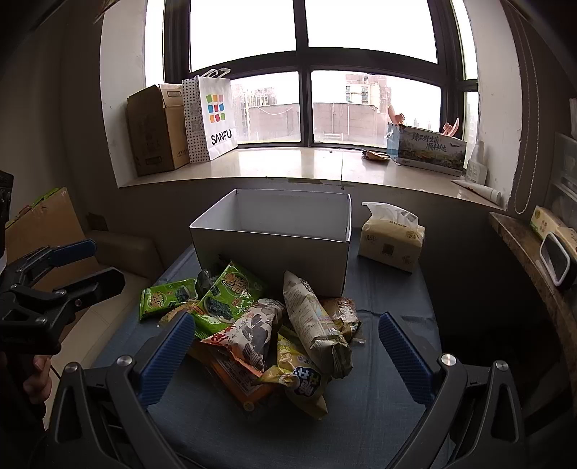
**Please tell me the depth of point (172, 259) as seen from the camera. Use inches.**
35.3 inches.

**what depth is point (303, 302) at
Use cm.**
28.0 centimeters.

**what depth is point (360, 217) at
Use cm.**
58.3 centimeters.

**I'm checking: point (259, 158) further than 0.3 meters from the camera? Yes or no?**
Yes.

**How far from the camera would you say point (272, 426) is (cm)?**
21.2 centimeters.

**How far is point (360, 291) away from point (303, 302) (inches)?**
6.6 inches.

